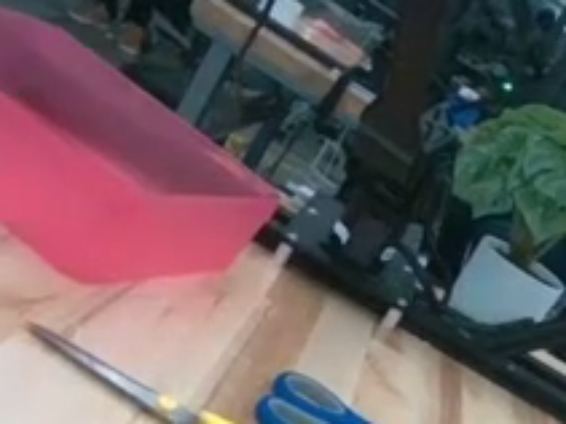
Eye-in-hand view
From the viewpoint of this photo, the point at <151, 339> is 52.4 cm away.
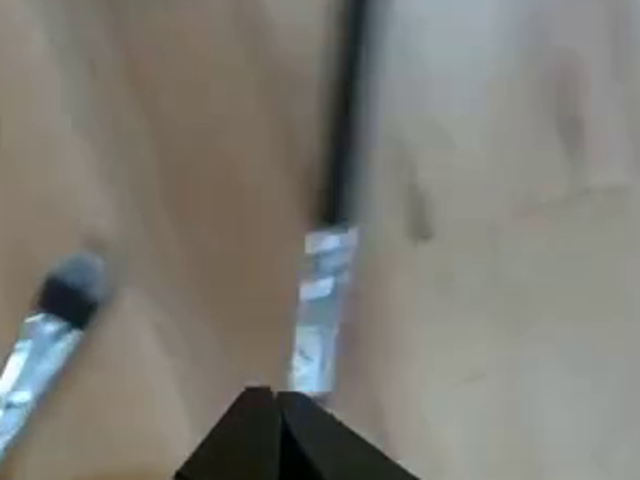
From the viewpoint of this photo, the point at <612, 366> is 13.2 cm away.
